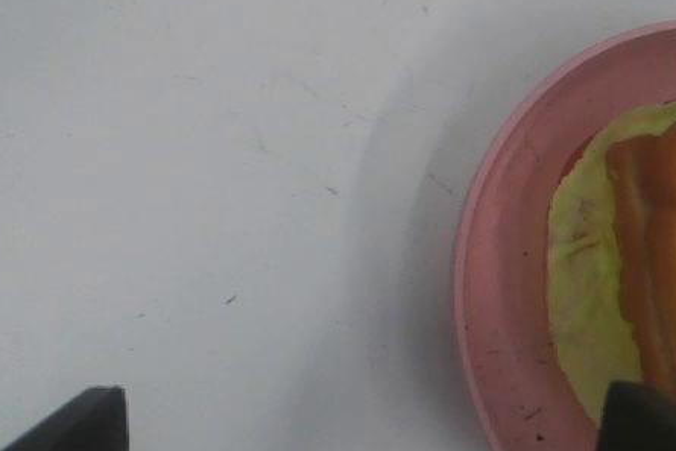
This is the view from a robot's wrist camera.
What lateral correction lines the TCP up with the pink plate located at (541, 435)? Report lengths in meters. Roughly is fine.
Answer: right: 0.07
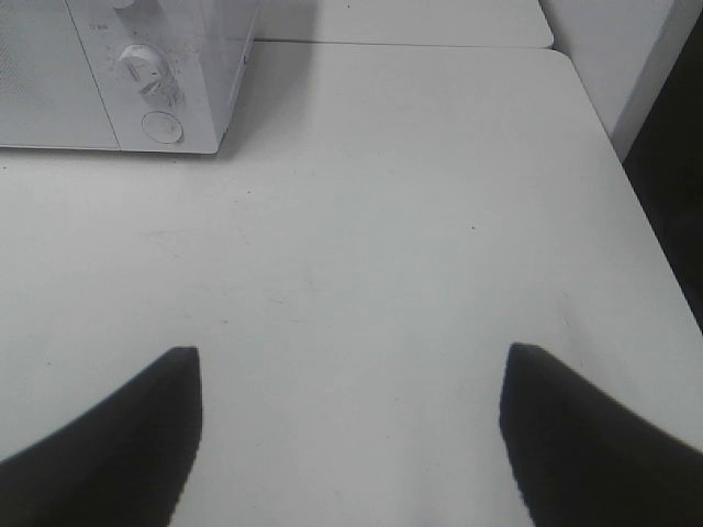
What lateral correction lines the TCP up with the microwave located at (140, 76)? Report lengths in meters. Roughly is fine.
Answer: left: 0.16
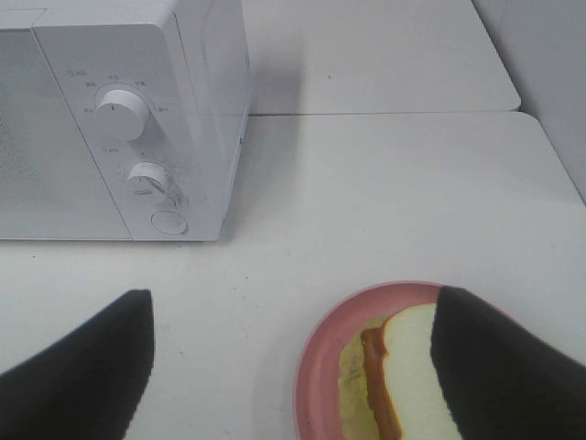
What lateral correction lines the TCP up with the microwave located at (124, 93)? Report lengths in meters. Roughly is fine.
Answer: left: 0.12
